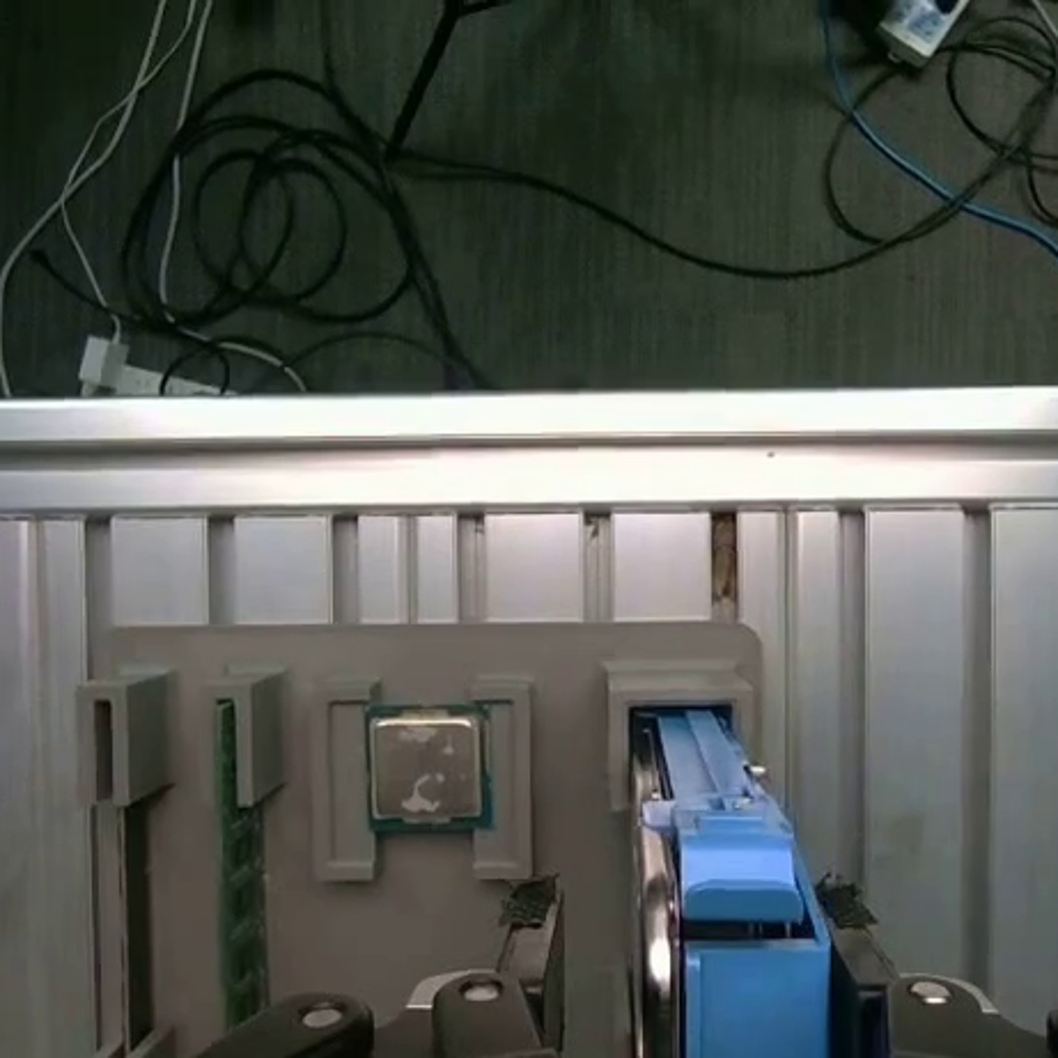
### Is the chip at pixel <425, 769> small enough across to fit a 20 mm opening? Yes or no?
no

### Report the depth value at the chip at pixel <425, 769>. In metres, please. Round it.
approx. 0.27 m

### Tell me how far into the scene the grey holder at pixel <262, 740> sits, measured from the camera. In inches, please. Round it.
approx. 10 in

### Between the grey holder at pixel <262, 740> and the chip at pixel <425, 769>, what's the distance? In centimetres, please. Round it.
approx. 5 cm

